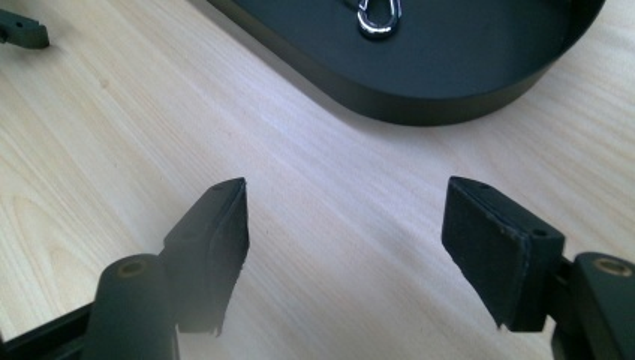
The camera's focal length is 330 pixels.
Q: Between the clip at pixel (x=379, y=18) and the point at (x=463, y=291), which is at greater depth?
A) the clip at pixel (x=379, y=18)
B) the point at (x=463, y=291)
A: A) the clip at pixel (x=379, y=18)
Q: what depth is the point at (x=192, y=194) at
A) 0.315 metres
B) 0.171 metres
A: B) 0.171 metres
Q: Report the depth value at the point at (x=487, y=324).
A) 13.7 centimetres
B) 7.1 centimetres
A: A) 13.7 centimetres
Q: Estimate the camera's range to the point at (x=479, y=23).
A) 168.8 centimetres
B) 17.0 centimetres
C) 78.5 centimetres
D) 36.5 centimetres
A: B) 17.0 centimetres
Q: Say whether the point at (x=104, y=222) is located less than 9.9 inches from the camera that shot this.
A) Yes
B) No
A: A) Yes
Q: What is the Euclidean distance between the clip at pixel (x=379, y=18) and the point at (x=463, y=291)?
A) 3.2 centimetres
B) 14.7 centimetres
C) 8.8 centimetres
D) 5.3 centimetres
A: B) 14.7 centimetres
